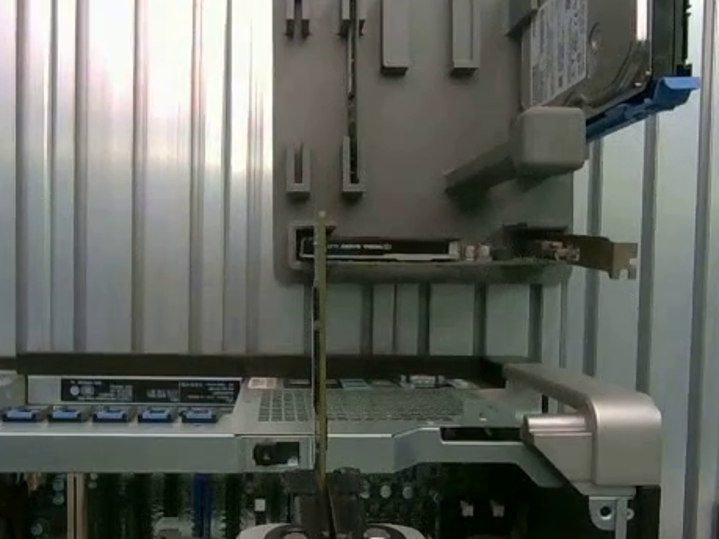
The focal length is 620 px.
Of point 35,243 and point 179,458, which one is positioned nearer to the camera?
point 179,458

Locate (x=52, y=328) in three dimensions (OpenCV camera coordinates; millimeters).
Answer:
(-208, 40, 399)

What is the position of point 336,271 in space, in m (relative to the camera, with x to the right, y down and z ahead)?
(-0.016, 0.002, 0.415)

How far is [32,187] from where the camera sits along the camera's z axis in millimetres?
401

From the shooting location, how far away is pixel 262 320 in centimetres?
41.8

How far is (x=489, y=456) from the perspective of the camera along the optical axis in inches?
11.16

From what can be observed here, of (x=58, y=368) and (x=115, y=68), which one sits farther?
(x=115, y=68)

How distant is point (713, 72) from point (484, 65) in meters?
0.171

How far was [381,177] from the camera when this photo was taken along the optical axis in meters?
0.421

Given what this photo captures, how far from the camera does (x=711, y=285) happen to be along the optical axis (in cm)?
46.3

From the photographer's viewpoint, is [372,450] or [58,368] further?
[58,368]

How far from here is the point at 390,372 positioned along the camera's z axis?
0.414 metres

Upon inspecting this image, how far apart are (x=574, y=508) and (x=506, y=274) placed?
16.0 cm

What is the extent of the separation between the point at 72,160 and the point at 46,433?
0.735 ft

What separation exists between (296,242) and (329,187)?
53 mm

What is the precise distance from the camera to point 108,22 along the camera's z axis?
0.411 m

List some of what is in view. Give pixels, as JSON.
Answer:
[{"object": "gpu", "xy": [320, 340]}]

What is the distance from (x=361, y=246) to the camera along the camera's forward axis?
35.0cm
